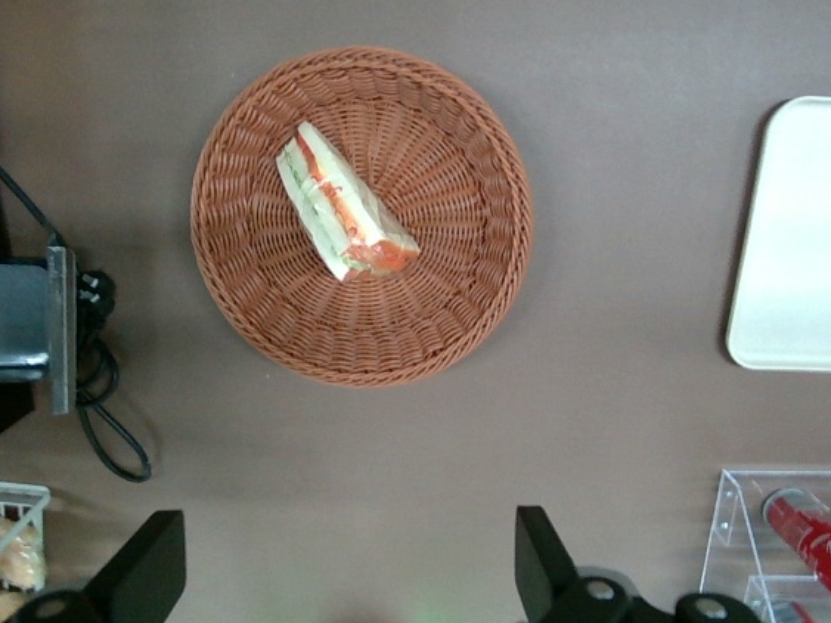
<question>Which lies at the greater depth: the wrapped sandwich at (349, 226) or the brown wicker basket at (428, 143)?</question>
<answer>The more distant is the brown wicker basket.</answer>
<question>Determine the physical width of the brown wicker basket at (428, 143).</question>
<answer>Roughly 28.8cm.</answer>
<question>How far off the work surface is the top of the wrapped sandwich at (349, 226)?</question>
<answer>Its top is 13.2cm up.</answer>
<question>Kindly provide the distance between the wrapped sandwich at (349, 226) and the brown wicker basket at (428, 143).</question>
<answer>approx 13.2cm</answer>
